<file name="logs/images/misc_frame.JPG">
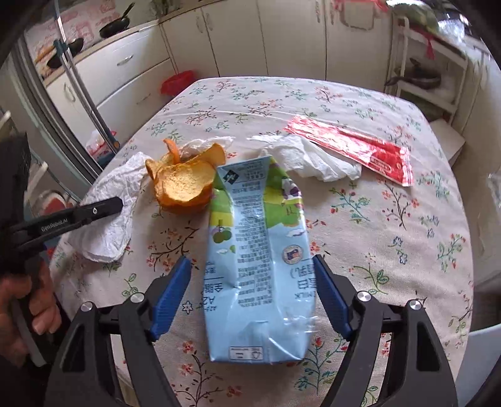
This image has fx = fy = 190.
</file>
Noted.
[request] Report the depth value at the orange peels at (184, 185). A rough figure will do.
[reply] 6 inches
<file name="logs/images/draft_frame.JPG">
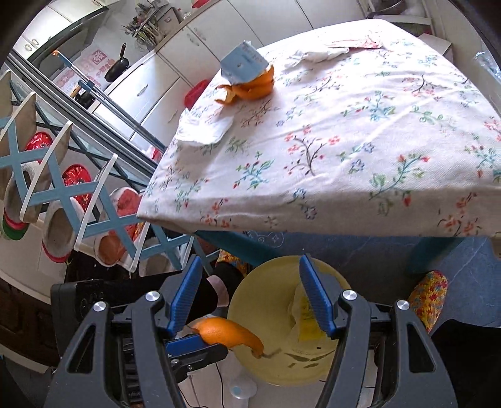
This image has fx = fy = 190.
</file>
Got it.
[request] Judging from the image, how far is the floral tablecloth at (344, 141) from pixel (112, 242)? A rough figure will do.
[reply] 24 inches
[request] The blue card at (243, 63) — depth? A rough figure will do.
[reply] 7 inches
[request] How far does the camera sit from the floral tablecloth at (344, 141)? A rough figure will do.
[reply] 5 inches
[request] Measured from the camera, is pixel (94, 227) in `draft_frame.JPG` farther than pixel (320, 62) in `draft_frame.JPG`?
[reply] yep
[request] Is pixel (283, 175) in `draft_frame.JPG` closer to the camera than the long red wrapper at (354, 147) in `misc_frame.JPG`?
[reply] yep
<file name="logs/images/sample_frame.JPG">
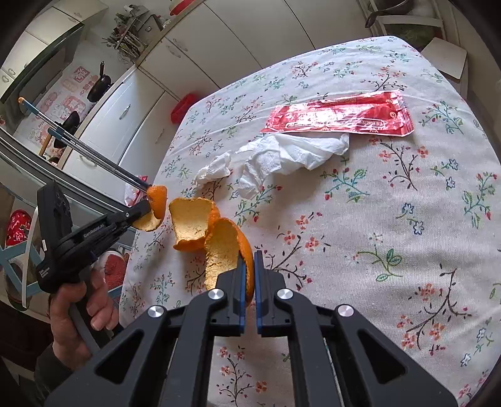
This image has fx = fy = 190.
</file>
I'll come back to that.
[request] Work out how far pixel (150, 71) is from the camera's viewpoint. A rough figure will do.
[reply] 41 inches
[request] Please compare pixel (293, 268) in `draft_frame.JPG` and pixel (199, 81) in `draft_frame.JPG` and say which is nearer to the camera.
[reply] pixel (293, 268) in `draft_frame.JPG`
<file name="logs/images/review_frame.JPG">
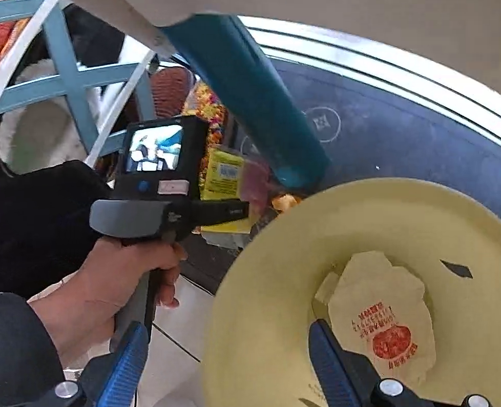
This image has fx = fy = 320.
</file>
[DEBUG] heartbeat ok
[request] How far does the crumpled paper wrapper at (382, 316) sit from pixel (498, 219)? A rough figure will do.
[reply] 6 inches
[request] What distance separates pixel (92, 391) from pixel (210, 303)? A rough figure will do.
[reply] 15 inches
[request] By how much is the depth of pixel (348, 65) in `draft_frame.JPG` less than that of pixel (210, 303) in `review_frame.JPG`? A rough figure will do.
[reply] 11 inches
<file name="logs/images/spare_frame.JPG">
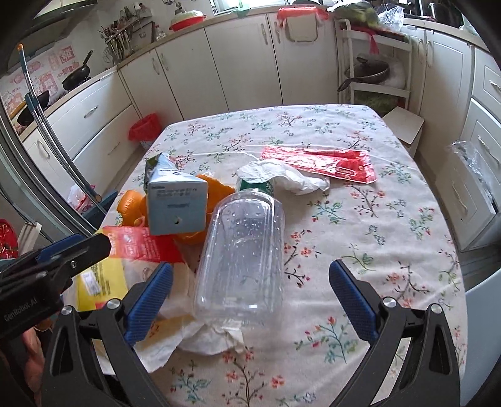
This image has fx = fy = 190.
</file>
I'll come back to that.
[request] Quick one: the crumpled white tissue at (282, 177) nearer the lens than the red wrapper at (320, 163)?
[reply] yep
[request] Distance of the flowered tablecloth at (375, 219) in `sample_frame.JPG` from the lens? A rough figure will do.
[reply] 4 inches
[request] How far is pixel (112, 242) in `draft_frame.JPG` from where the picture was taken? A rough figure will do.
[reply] 18 inches
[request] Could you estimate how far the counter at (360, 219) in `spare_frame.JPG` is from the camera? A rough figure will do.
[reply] 7 inches
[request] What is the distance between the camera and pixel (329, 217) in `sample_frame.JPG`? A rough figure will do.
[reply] 5 inches
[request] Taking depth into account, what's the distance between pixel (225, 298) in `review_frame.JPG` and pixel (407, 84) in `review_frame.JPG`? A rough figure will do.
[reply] 17 inches
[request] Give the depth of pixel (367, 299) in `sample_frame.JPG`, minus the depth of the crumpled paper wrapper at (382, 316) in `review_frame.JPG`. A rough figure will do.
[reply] -7 inches
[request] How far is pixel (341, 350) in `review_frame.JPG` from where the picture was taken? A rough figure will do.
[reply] 4 inches
